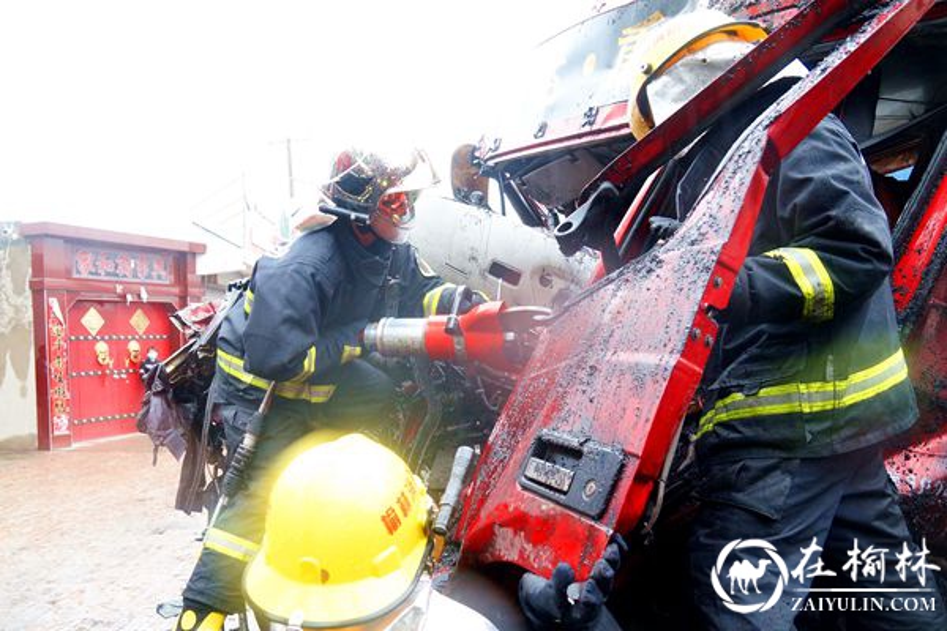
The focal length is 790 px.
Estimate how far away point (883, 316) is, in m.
1.415
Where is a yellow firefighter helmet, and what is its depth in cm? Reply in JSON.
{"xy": [676, 51], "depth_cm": 163.4}
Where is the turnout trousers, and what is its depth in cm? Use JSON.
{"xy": [262, 470], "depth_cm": 226.5}
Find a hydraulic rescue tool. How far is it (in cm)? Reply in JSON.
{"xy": [461, 335], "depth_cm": 202.2}
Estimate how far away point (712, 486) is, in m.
1.459
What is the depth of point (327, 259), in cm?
224.5
